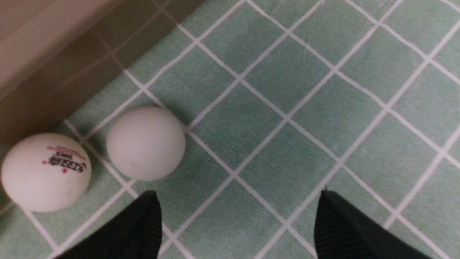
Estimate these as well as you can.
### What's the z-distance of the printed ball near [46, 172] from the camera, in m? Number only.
0.149

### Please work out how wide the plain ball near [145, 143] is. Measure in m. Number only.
0.041

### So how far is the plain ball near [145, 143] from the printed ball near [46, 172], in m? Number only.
0.046

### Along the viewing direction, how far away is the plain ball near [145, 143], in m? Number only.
0.162

